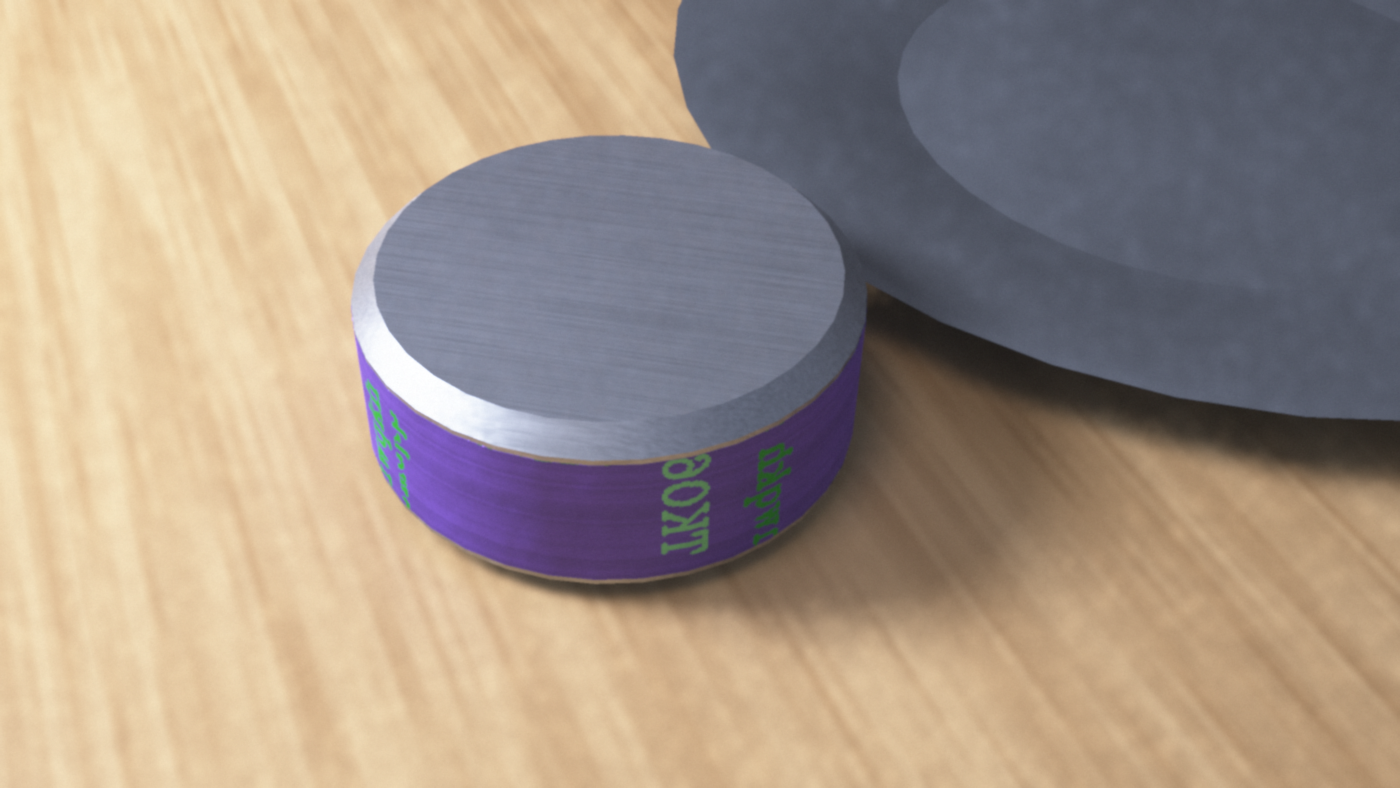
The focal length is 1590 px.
What's the 3D distance the surface at (894, 256) to the can seen at (610, 357)? About 77 millimeters, straight-line.
What's the 3D distance the surface at (1122, 176) to the surface at (741, 132)? About 83 millimeters, straight-line.
What's the 3D distance the surface at (1152, 163) to the surface at (1221, 68)? About 48 millimeters, straight-line.
What's the 3D distance the surface at (523, 538) to the surface at (1127, 302)? About 124 millimeters, straight-line.
What is the distance between the camera and the surface at (1221, 68)? It's 373 millimeters away.
Checking: how far is the can seen at (610, 357) from my camera right now? The can seen at (610, 357) sits about 243 millimeters away.
Hey, which is nearer the camera, the surface at (523, 538) or the surface at (1152, 163)? Closer: the surface at (523, 538)
What's the distance from my viewpoint to the surface at (741, 132)? I'd estimate 327 millimeters.
